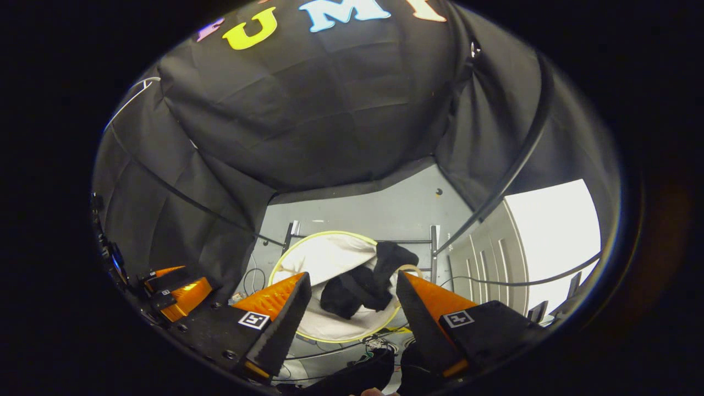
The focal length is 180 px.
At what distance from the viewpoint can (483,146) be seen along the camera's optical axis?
0.71m

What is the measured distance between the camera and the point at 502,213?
30.1 centimetres

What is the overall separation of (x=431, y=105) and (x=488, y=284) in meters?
0.89

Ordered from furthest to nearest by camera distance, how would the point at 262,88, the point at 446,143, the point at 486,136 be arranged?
the point at 446,143, the point at 486,136, the point at 262,88

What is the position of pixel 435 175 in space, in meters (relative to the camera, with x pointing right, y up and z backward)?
(0.535, 0.199, -1.048)

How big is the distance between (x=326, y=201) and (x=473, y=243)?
795 mm

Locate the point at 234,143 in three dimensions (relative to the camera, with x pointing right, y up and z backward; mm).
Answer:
(-586, 327, -674)

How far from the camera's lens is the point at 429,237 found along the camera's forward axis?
32.26 inches

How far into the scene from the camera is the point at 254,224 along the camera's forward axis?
0.89m

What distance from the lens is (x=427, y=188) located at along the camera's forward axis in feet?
3.29

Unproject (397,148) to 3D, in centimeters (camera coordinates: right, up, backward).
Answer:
(25.0, 33.9, -92.2)

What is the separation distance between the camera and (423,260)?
76.0 cm

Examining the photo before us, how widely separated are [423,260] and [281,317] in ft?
2.71

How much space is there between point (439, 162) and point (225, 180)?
1290mm

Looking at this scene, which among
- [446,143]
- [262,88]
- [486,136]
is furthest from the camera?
[446,143]

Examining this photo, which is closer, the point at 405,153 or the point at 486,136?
the point at 486,136

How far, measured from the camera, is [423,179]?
1.04 meters

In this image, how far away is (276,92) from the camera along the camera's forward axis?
21.41 inches

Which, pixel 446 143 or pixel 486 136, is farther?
pixel 446 143

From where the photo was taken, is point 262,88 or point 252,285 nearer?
point 262,88

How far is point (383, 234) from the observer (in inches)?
34.44

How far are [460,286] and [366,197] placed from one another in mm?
724

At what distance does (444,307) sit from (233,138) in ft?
3.13
